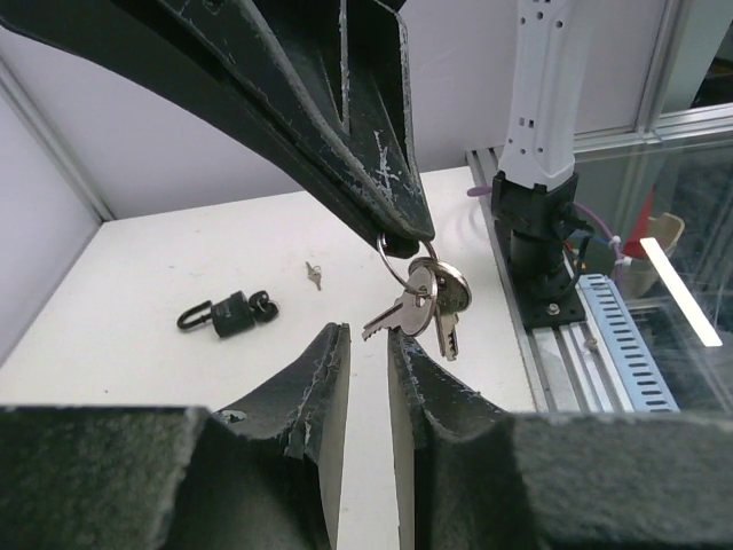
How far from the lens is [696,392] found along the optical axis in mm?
427

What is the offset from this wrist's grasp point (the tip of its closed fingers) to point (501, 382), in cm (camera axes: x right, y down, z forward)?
(14.1, 9.0, 32.2)

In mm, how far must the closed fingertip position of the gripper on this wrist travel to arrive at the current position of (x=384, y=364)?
374

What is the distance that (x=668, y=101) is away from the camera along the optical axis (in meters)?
0.76

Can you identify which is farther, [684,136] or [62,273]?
[62,273]

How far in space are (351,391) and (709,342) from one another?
381mm

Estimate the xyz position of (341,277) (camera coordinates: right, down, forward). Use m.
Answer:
(-0.035, -0.002, 0.630)

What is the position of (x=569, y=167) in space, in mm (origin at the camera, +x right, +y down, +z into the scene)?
(204, -112, 448)

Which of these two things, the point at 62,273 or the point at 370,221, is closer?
the point at 370,221

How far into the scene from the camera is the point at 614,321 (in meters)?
0.50

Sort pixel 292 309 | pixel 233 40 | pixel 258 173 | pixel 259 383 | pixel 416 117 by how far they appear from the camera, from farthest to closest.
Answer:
pixel 258 173, pixel 416 117, pixel 292 309, pixel 259 383, pixel 233 40

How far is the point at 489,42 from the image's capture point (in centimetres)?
68.4

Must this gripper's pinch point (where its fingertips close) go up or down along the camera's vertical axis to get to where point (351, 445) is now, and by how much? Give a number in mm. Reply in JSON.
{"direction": "down", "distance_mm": 149}

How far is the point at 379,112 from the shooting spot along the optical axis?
0.14m

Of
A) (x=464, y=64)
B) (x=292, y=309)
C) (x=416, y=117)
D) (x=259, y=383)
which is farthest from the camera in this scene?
(x=416, y=117)

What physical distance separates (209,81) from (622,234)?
614 mm

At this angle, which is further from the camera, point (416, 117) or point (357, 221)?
point (416, 117)

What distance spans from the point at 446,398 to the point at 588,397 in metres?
0.42

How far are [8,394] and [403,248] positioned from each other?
2.275 ft

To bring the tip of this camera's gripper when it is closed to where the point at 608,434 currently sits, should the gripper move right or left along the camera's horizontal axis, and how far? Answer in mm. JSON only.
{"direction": "right", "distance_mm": 18}

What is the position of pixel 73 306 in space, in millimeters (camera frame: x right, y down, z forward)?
(-460, 42, 698)

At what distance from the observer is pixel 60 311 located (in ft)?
2.28

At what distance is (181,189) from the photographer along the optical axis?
0.87m

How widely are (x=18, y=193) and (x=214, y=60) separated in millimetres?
813

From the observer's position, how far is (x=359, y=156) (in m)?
0.12

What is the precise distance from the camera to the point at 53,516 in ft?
0.10

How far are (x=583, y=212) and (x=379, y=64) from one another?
1.881 ft
